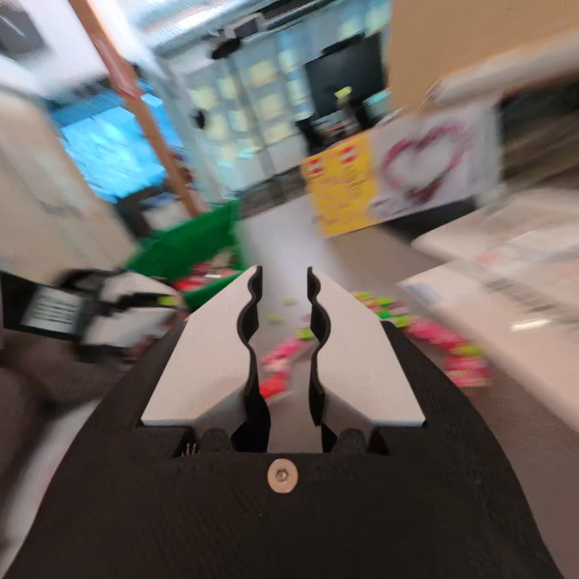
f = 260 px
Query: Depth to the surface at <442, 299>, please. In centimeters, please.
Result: The camera is 27 cm from the surface at <442, 299>.
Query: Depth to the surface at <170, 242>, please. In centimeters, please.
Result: The camera is 59 cm from the surface at <170, 242>.
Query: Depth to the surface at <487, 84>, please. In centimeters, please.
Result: The camera is 23 cm from the surface at <487, 84>.
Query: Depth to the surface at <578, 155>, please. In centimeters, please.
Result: The camera is 215 cm from the surface at <578, 155>.
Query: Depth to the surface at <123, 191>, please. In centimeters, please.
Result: The camera is 441 cm from the surface at <123, 191>.
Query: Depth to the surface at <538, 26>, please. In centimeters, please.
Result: The camera is 21 cm from the surface at <538, 26>.
